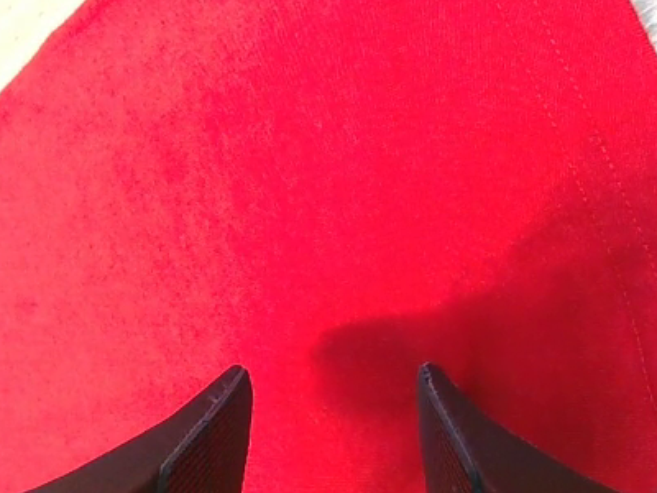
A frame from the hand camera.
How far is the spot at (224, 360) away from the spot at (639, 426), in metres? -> Close to 0.101 m.
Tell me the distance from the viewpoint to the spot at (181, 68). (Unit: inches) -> Depth: 6.8 in.
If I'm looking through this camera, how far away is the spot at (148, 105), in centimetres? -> About 17.9 cm.
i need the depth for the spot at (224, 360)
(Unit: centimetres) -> 17.0 cm.
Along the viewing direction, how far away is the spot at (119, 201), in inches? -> Somewhere near 7.3 in.
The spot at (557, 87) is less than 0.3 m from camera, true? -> Yes
